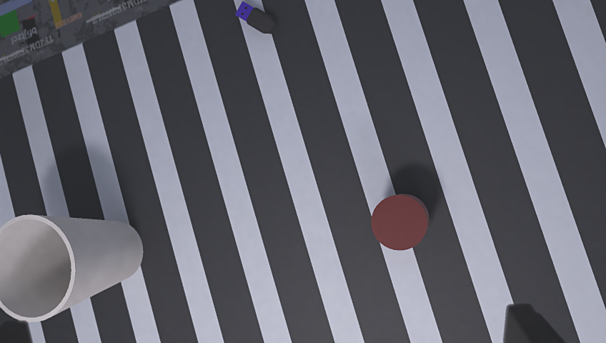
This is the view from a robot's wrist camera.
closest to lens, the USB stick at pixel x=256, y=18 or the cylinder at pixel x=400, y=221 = the cylinder
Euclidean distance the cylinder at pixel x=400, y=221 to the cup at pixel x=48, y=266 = 10.6 inches
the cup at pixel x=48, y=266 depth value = 16.2 inches
